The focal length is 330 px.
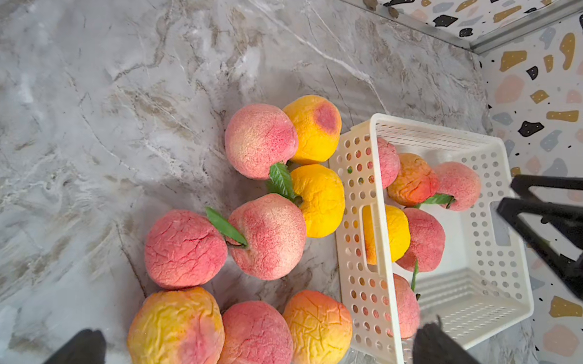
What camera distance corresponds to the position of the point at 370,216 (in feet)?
1.230

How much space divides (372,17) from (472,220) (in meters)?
0.370

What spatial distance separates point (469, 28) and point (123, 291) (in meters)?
0.814

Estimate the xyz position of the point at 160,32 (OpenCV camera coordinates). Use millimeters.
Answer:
(-132, -141, 310)

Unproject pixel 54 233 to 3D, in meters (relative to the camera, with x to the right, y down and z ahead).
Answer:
(-0.182, 0.037, 0.239)

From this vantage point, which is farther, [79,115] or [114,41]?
[114,41]

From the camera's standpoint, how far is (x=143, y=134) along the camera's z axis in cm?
28.9

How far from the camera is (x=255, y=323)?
0.280 meters

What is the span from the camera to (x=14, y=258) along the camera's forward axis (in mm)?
223

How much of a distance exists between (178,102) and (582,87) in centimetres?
78.0

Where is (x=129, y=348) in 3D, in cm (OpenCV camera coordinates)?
(-11.9, 11.3, 23.9)

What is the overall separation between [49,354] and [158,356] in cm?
8.5

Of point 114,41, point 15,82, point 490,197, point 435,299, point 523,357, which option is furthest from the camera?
point 523,357

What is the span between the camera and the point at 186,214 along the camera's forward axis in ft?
0.880

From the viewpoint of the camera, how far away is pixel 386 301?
36.6cm

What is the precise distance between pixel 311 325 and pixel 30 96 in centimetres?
30.2

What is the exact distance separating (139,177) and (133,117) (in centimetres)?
5.2

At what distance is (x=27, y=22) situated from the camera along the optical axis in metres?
0.239

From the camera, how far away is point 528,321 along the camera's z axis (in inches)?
29.37

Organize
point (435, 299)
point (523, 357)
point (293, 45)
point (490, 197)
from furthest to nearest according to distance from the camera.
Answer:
point (523, 357) → point (490, 197) → point (435, 299) → point (293, 45)

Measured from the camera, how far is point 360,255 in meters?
0.389

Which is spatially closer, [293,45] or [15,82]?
[15,82]

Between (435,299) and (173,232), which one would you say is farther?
(435,299)
